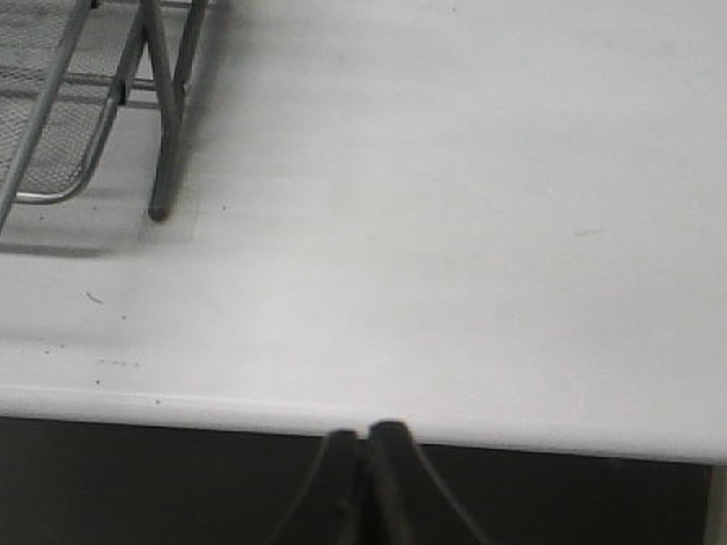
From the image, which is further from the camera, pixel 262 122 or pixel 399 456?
pixel 262 122

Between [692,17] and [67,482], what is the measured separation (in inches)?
35.44

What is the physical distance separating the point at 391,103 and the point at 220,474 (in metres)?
0.660

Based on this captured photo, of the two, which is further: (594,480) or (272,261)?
(594,480)

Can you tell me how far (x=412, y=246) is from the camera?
1.480 feet

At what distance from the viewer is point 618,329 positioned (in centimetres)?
42.3

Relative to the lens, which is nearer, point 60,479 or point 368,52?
point 368,52

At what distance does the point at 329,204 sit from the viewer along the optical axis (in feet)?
1.532

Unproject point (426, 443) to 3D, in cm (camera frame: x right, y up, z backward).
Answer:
(3.1, -8.4, -39.3)

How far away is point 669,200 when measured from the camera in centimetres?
47.4

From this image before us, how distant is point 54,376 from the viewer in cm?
40.0

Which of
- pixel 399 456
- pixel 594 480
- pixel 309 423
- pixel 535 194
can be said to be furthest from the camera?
pixel 594 480

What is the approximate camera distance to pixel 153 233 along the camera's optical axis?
1.480 ft

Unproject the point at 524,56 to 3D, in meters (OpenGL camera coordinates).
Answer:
(0.109, 0.146, -0.543)

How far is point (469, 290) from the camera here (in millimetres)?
435

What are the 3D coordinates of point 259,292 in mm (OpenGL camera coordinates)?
(-56, -11, -431)

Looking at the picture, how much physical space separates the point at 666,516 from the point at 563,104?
2.251 feet

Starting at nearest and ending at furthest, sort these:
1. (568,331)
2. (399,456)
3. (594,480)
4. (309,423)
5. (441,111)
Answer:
(399,456)
(309,423)
(568,331)
(441,111)
(594,480)

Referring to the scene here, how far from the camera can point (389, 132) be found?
0.500 metres

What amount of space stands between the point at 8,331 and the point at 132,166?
12.2cm

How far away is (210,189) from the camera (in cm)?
47.0

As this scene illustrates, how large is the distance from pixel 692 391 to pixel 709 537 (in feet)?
1.837

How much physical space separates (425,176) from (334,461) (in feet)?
1.284
